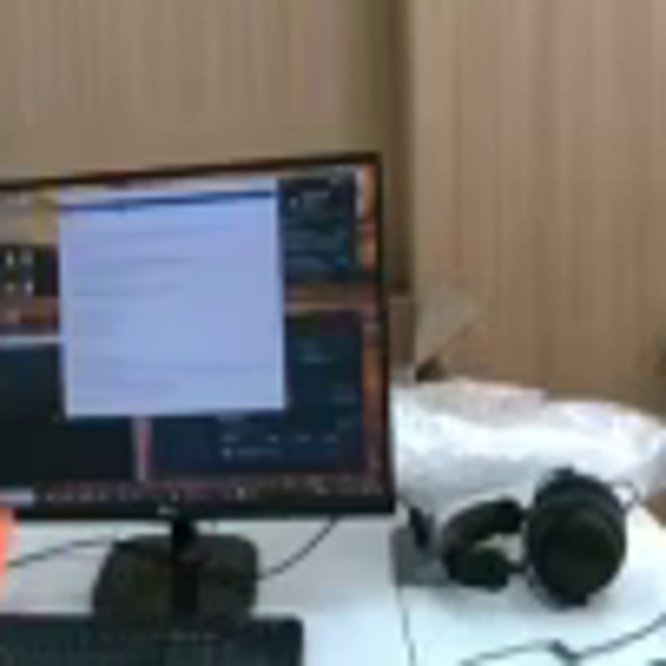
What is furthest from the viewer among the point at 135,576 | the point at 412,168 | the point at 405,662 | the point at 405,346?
the point at 412,168

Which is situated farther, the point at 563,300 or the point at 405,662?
the point at 563,300

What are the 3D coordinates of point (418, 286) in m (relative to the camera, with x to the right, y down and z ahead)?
(0.235, -0.103, 2.643)

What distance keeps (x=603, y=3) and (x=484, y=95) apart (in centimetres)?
38.7

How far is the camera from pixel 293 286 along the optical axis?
1.074 m

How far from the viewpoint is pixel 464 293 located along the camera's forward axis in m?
2.523

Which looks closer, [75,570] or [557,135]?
[75,570]

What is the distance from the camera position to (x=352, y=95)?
104.45 inches

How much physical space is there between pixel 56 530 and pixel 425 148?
160.2 centimetres

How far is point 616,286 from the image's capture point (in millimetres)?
2754

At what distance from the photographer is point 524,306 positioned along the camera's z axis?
2.707 meters

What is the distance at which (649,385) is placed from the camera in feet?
9.254

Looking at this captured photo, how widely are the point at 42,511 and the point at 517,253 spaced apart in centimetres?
184.9

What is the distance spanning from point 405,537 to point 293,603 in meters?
0.197

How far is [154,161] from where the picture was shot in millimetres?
2603

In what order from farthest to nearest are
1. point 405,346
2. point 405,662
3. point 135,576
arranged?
point 405,346 > point 135,576 > point 405,662

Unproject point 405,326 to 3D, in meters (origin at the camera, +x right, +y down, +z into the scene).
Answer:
(0.168, -0.016, 2.244)

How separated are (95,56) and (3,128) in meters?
0.318

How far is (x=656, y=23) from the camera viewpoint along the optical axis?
2664 millimetres

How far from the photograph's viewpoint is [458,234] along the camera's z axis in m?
2.640

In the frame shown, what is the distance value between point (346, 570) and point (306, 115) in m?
1.642

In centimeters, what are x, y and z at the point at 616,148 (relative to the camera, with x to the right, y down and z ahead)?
(79.5, -40.2, 269.4)

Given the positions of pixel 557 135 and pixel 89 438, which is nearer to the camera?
pixel 89 438
